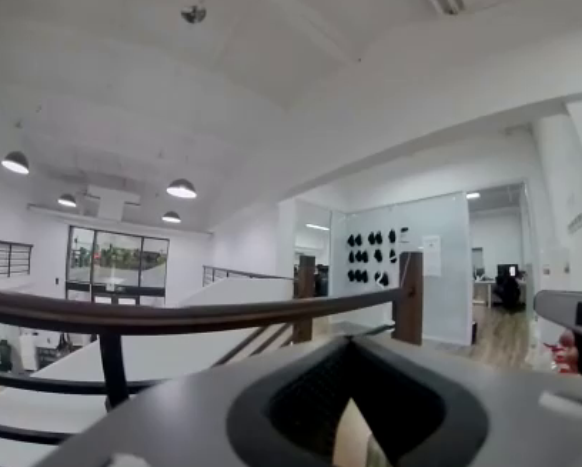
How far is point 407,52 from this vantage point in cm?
147.2

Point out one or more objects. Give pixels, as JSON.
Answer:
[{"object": "cup", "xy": [377, 459]}]

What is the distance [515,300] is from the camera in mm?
3006

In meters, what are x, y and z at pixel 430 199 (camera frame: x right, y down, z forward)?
(2.261, -0.582, 3.014)

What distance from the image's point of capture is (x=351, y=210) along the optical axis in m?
4.344

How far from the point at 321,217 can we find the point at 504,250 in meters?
4.143

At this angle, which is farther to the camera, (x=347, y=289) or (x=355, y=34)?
(x=347, y=289)

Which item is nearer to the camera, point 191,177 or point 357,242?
point 357,242

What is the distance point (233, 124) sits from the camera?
3.540 metres

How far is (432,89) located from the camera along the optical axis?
125.1 centimetres

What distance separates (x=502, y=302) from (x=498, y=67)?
5.008 meters

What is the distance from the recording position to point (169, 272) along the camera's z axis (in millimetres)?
5999

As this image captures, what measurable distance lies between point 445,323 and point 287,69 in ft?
13.950

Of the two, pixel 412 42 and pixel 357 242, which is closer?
pixel 412 42

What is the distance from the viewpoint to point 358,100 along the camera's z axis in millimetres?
1931

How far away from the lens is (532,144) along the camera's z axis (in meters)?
1.622

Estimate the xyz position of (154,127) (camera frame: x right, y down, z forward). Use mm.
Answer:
(-2496, -1834, 3461)

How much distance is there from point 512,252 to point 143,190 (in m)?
9.019
